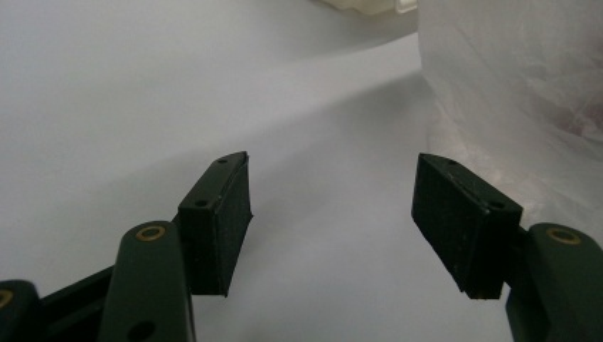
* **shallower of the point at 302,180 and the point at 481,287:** point at 481,287
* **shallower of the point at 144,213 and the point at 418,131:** point at 144,213
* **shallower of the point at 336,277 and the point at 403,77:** point at 336,277
